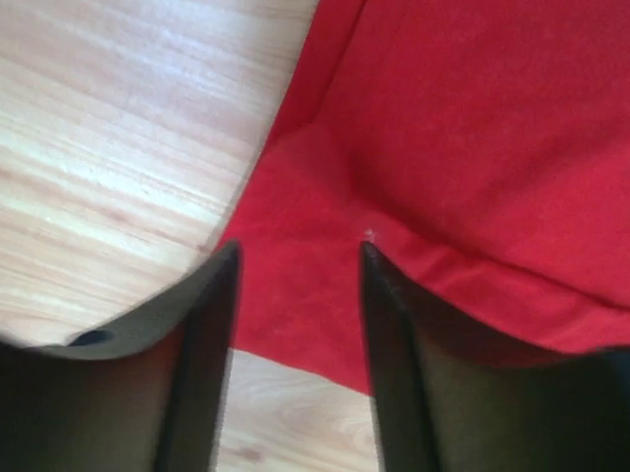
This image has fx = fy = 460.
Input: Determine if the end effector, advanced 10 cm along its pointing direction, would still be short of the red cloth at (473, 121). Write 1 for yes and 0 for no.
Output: 0
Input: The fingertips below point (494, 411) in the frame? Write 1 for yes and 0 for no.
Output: 0
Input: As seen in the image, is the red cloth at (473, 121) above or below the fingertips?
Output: Above
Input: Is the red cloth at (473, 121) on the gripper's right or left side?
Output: Right
